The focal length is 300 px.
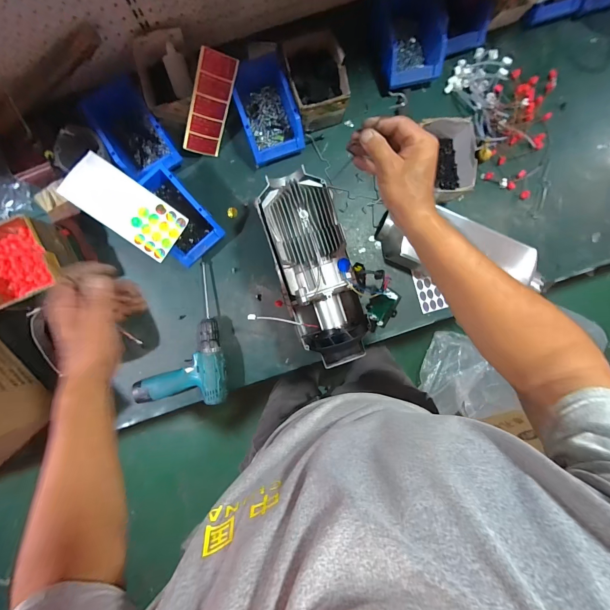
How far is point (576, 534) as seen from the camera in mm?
166

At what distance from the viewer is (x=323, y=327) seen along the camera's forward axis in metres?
0.569

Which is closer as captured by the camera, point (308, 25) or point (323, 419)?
point (323, 419)

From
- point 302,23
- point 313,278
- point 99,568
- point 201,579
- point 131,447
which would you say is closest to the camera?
point 201,579

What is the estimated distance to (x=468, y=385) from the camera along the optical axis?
1333mm

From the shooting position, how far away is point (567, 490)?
0.184 metres

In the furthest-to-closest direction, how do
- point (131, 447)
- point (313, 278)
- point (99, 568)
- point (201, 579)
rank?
point (131, 447) > point (313, 278) > point (99, 568) > point (201, 579)

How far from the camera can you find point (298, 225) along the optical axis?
515 mm

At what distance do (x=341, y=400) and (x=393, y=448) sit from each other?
0.169 meters

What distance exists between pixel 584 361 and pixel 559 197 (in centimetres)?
62.1

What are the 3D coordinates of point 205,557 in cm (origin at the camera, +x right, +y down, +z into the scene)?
(-7.4, 18.8, 22.6)

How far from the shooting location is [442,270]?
1.192ft

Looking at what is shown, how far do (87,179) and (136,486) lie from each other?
4.281ft

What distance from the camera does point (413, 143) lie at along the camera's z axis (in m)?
0.356

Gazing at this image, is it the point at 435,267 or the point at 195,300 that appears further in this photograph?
the point at 195,300

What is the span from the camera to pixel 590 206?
70.3cm

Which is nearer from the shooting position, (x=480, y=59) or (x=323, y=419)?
(x=323, y=419)

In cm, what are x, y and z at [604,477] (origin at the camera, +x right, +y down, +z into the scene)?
(18.2, 10.5, 18.5)

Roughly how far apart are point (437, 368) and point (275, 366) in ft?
3.047

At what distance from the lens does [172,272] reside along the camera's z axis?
2.194ft

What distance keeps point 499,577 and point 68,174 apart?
825mm

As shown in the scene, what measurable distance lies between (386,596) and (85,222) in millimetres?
808

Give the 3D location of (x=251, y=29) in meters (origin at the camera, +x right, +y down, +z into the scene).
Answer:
(-0.117, -0.597, 0.647)
